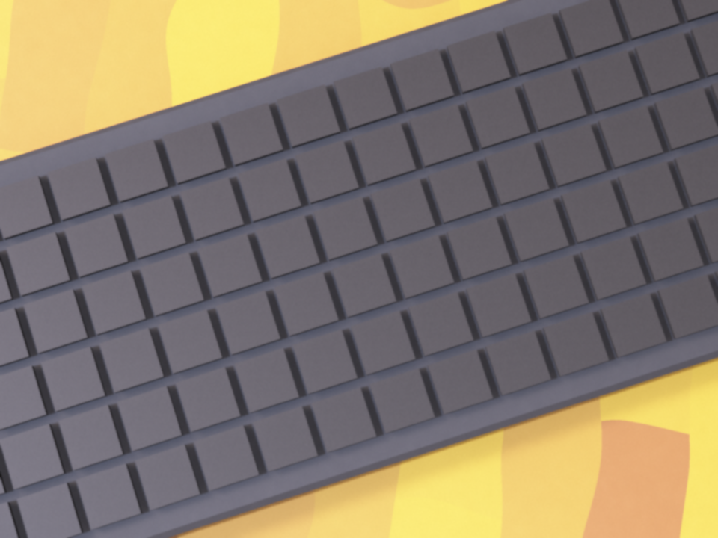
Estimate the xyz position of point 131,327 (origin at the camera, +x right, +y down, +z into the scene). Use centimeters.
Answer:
(-7.1, 1.8, 51.3)

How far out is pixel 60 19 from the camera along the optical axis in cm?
54.1

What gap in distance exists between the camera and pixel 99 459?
1.655ft

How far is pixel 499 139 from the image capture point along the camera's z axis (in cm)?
51.8

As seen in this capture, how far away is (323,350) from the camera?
1.670 feet

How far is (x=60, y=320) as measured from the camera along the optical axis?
510mm

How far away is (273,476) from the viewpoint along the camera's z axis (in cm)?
50.7

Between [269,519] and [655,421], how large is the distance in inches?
5.00

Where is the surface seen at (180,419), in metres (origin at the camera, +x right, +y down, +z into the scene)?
(-0.055, 0.047, 0.509)

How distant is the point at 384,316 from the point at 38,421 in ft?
0.369

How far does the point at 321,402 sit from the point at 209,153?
8.6 centimetres

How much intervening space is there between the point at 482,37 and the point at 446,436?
0.418 feet

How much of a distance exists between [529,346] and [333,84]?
0.104 meters

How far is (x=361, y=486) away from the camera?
52.0 centimetres

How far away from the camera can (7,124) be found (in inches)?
21.10

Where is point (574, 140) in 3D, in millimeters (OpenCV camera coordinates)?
(68, -41, 518)

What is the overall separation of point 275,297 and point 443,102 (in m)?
0.082

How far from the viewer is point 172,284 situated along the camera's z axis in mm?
512
